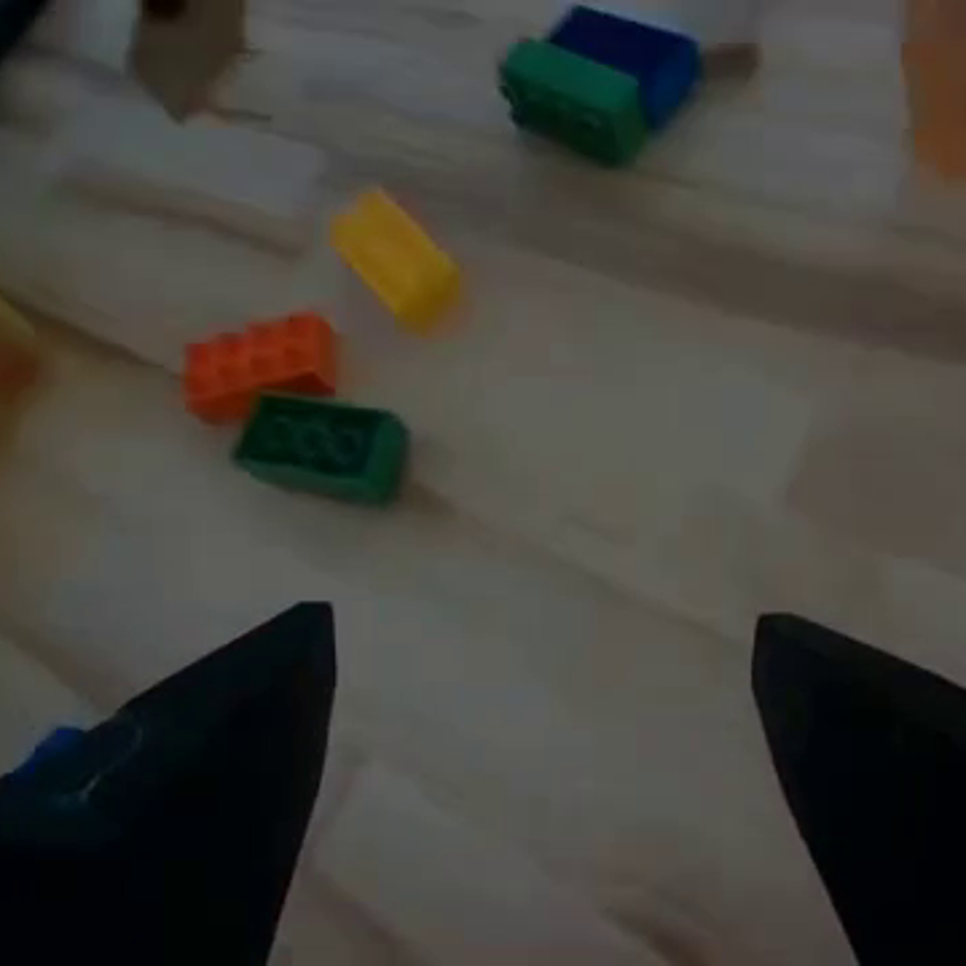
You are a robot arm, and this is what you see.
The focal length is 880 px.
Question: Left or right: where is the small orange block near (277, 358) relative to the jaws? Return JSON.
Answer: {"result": "left"}

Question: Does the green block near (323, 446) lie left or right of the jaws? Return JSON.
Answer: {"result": "left"}

